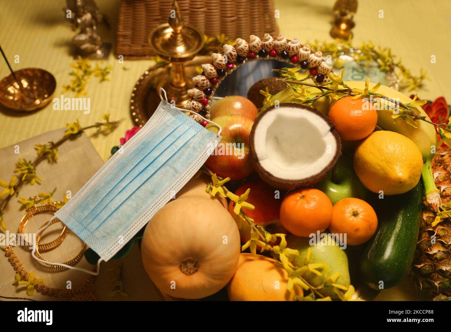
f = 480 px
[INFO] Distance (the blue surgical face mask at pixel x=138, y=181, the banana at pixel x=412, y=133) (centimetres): 31.8
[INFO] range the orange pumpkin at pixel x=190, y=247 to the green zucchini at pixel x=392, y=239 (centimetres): 21.8
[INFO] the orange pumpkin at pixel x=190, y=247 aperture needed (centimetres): 10.1
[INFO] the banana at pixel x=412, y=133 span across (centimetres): 3.1
